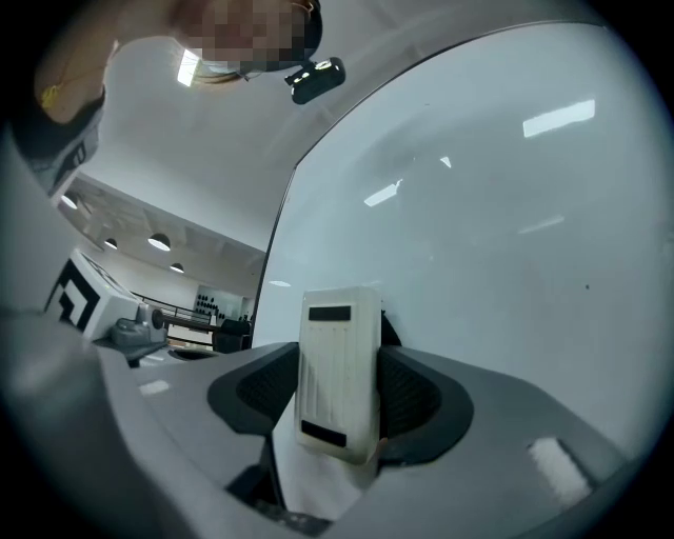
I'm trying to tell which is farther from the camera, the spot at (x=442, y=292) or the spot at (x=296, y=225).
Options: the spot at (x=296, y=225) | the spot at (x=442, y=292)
the spot at (x=296, y=225)
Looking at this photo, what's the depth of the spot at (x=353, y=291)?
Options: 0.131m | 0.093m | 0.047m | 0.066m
0.093m
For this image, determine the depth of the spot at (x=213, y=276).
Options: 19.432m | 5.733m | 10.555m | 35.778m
5.733m
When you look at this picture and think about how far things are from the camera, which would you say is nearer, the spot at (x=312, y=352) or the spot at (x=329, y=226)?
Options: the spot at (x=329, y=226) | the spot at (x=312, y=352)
the spot at (x=312, y=352)
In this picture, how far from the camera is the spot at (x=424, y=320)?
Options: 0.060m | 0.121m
0.121m
